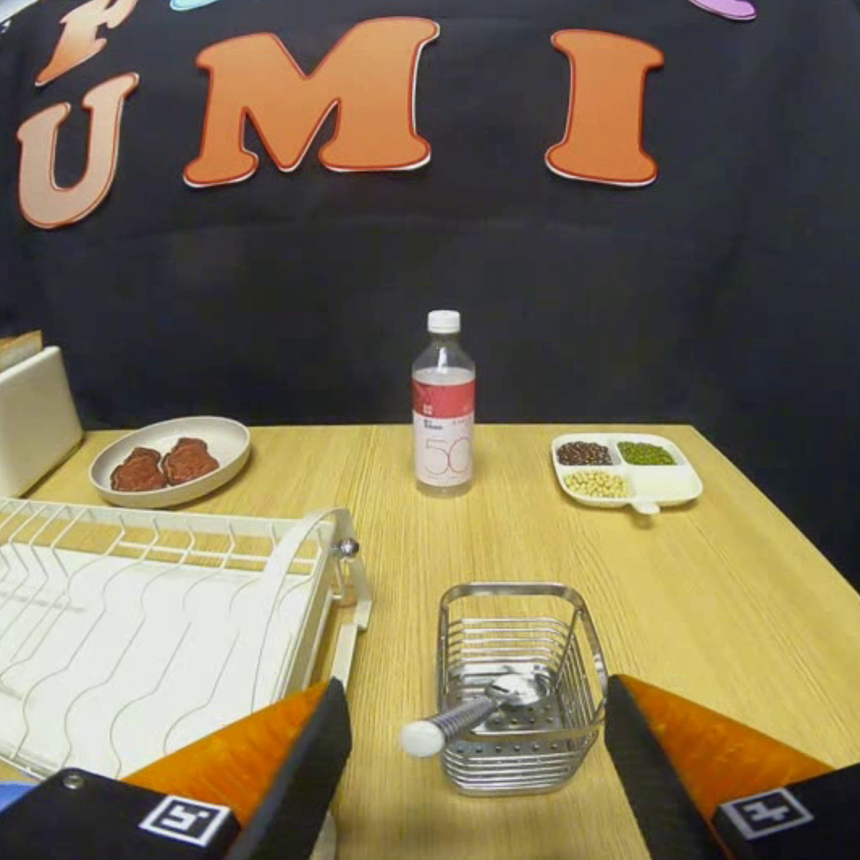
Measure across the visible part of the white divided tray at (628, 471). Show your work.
Physical size ≈ 15.3 cm
Opposite edges: (553, 468), (699, 476)
Size in the image = √((699 - 553)² + (476 - 468)²) = 146 px
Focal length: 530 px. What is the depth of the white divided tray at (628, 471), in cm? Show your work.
Depth = focal length · physical size / size in the image = 530 · 15.3 / 146 = 55.5 cm
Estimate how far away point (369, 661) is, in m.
0.318
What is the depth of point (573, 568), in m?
0.411
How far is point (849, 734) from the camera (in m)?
0.226
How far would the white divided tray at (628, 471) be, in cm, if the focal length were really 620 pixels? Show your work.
Depth = focal length · physical size / size in the image = 620 · 15.3 / 146 = 65.0 cm
